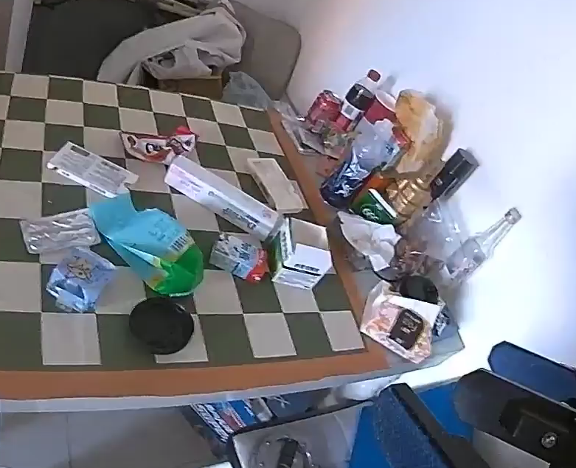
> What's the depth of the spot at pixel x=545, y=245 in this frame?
Approx. 822 millimeters.
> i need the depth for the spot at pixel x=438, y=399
Approx. 930 millimeters.
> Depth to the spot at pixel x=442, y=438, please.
Approx. 94 millimeters.
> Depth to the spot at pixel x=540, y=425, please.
Approx. 117 millimeters.
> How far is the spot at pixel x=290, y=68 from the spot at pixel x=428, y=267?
Approx. 953 millimeters.
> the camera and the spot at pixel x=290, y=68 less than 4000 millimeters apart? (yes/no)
Yes.
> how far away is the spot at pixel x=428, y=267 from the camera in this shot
Approx. 986 millimeters.
